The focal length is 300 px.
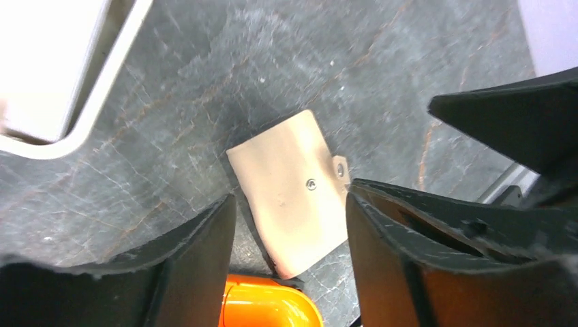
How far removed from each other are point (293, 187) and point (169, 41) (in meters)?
0.130

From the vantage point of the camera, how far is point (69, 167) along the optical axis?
167 mm

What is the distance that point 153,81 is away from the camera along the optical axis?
191 millimetres

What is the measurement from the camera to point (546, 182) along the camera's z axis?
16.3 cm

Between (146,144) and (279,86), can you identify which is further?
(279,86)

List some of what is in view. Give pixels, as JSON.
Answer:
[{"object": "orange ring", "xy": [262, 308]}]

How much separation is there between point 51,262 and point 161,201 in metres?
0.064

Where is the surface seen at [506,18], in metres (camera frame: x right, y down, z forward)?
(0.312, -0.214, 0.427)

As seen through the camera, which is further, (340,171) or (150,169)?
(340,171)

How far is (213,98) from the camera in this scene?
8.25 inches

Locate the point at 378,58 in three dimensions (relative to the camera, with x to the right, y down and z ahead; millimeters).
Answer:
(84, -106, 292)

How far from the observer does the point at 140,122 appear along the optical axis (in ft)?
0.610

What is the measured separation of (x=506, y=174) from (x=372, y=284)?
15.64 inches

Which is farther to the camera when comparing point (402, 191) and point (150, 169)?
point (150, 169)

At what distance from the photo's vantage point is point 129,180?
181 millimetres

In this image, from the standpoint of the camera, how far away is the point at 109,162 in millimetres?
177

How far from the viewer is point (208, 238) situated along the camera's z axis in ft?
0.350

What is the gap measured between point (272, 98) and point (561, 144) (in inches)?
7.25
